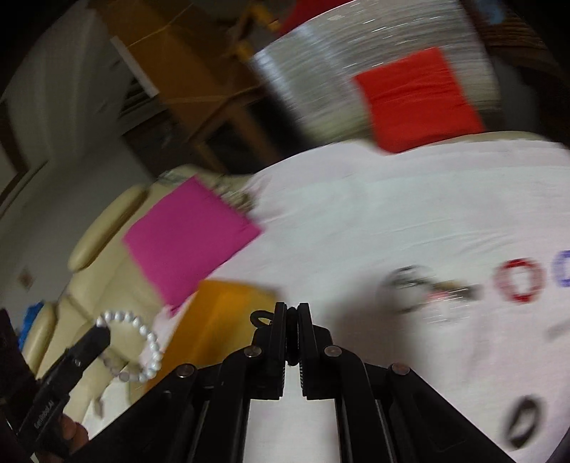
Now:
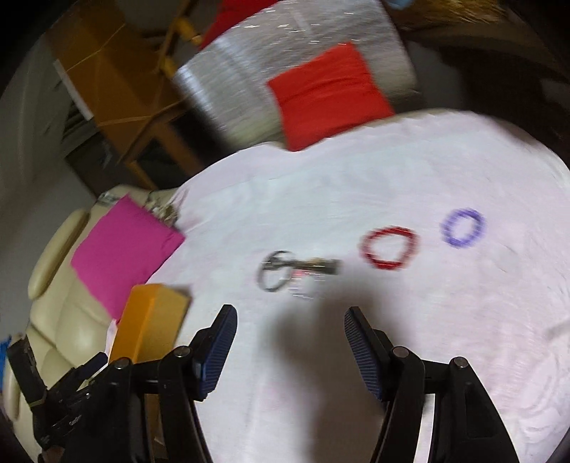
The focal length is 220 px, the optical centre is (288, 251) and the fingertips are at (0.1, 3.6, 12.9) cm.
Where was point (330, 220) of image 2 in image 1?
[460, 240]
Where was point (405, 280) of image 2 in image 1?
[537, 314]
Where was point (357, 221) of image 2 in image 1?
[489, 246]
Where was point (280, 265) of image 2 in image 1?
[415, 282]
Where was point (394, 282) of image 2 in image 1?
[530, 316]
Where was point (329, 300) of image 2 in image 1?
[480, 328]
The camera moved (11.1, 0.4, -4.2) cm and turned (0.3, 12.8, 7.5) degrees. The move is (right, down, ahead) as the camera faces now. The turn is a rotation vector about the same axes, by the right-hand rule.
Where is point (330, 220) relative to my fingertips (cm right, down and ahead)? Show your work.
In image 1: (460, 240)
Lens distortion: too large to triangulate
Depth by eye ≈ 31.8 cm
Right of the camera = (x - centre x) · depth / focal length = (330 - 288) · 31.8 / 220 = 6.1 cm
Down from the camera = (y - centre y) · depth / focal length = (220 - 251) · 31.8 / 220 = -4.5 cm
Offset = (right, down, depth) - fingertips = (6.1, -4.5, 31.8) - (0.1, 3.6, 12.9) = (6.0, -8.1, 18.9) cm
Would the fingertips close on that exact spot? no
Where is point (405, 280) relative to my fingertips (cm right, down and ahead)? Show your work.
In image 1: (537, 314)
Lens distortion: too large to triangulate
Depth by eye ≈ 20.2 cm
Right of the camera ≈ 12.1 cm
Down from the camera ≈ 3.0 cm
Offset = (right, down, depth) - fingertips = (12.1, 3.0, 20.2) - (0.1, 3.6, 12.9) = (12.0, -0.6, 7.3) cm
Would the fingertips close on that exact spot? no
